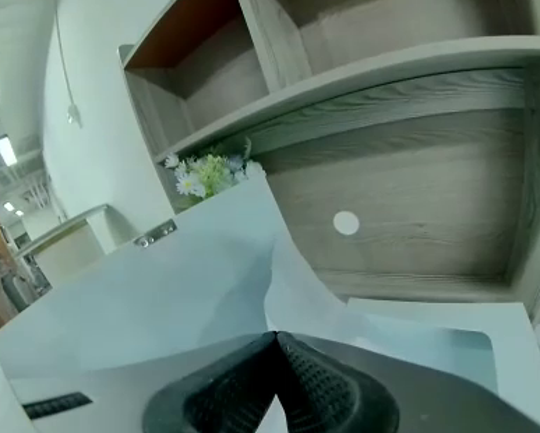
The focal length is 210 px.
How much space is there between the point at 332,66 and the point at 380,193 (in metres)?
0.213

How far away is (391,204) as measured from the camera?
316 millimetres

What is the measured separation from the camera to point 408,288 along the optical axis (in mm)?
318

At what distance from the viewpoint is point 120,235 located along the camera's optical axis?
121.9 cm

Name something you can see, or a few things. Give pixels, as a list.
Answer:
- blue cover [141, 285]

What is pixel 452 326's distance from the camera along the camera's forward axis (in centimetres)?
18.5

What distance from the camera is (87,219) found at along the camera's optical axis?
742mm

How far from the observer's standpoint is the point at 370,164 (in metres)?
0.309

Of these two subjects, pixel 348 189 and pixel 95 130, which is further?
pixel 95 130

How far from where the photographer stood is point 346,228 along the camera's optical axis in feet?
1.248

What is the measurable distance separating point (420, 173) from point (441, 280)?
0.195 m

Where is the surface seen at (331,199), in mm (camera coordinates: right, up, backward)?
(111, 33, -373)

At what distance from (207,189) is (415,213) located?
0.338 metres

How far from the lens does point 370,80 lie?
202 mm

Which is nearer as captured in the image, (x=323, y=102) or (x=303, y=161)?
(x=323, y=102)

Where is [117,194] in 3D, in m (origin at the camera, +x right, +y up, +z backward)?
(-0.782, 0.120, -0.962)

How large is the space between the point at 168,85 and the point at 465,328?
0.682m

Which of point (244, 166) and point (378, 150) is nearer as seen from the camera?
point (378, 150)
